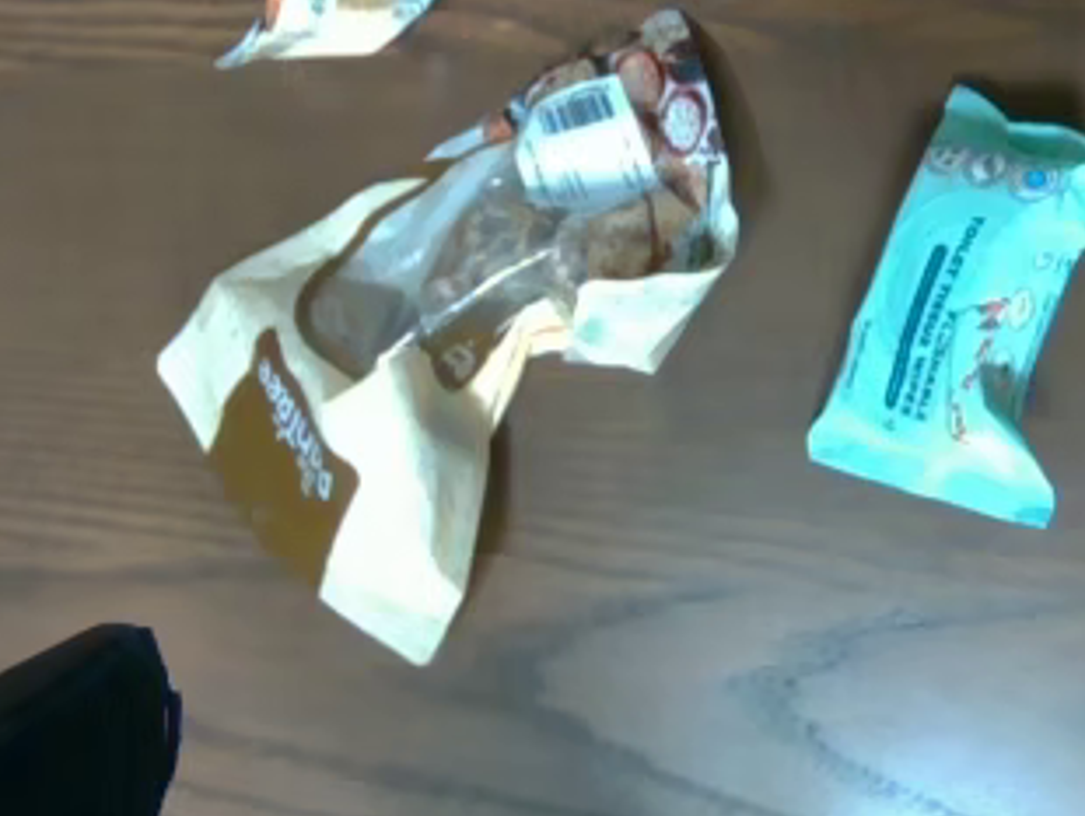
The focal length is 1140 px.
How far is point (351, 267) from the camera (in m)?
0.388
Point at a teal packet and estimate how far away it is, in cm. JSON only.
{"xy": [1016, 190], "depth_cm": 32.0}
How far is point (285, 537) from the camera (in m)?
0.370
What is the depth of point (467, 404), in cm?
36.5
